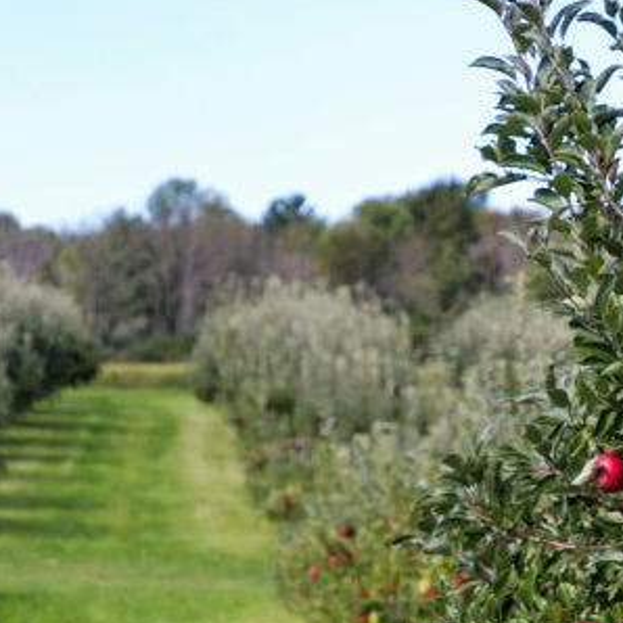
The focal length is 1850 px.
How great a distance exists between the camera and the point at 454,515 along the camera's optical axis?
208 inches

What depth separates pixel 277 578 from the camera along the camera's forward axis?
19.6m

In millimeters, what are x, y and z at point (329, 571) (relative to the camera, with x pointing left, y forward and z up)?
(-157, 16387, -2311)

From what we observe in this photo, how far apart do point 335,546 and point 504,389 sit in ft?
6.74

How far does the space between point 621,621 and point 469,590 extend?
0.51m

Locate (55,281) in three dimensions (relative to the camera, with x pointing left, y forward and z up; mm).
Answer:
(10209, 75090, 1201)

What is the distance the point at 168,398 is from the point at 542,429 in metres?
54.1

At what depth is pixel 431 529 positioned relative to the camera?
5.53 meters

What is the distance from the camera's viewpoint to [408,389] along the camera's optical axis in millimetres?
24851

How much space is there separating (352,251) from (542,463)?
64.9 m

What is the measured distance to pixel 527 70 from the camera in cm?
490

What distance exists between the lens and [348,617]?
51.9ft

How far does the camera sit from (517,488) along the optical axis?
5.26 metres

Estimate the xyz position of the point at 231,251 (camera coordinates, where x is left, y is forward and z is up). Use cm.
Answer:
(341, 7938, 253)

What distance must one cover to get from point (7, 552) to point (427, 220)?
136 feet

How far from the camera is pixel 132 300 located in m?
77.6

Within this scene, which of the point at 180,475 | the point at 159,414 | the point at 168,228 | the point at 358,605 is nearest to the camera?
the point at 358,605

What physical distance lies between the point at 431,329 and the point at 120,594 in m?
31.2

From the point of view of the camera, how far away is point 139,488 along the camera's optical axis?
117 feet

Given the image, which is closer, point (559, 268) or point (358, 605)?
point (559, 268)

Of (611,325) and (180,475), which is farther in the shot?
(180,475)

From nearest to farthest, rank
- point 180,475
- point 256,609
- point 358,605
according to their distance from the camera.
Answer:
point 358,605 → point 256,609 → point 180,475

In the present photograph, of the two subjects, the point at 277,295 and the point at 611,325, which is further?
the point at 277,295
